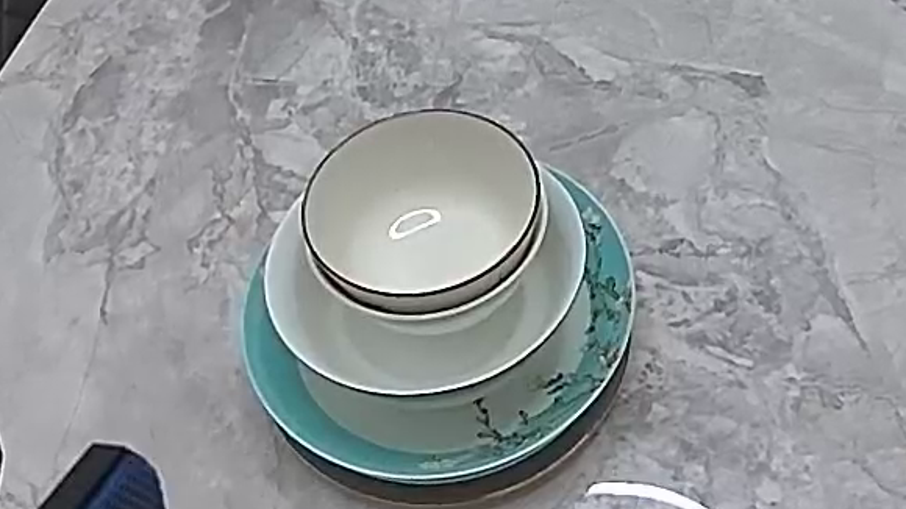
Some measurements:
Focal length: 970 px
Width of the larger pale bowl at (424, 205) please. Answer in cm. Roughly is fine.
12cm
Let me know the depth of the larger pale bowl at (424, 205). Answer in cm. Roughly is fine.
46cm
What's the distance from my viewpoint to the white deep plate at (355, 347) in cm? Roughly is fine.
43cm
